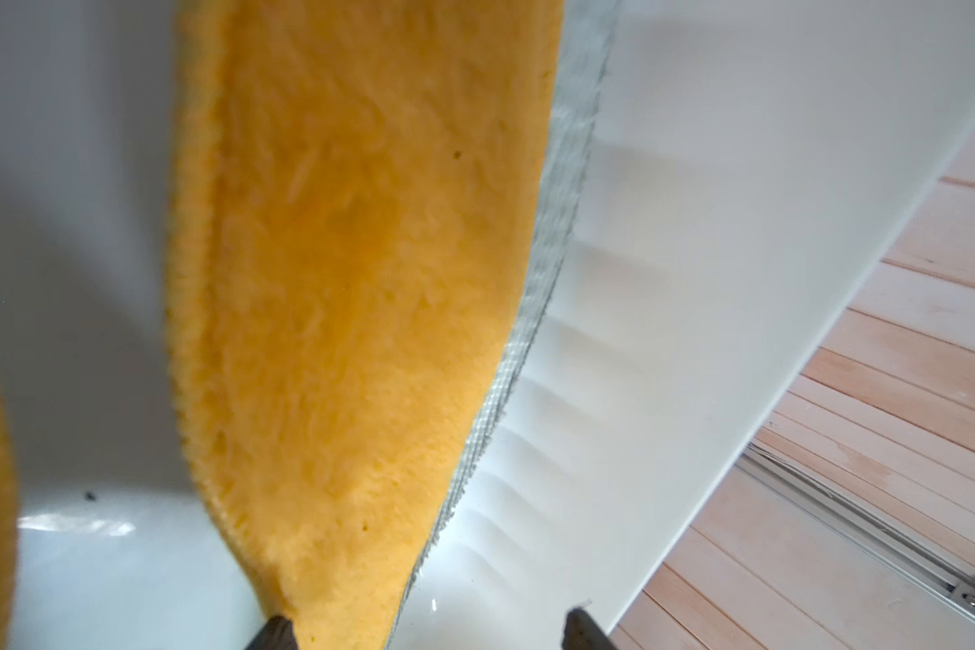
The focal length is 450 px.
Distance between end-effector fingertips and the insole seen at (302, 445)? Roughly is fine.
The fingertips are 0.05 m from the insole seen at (302, 445).
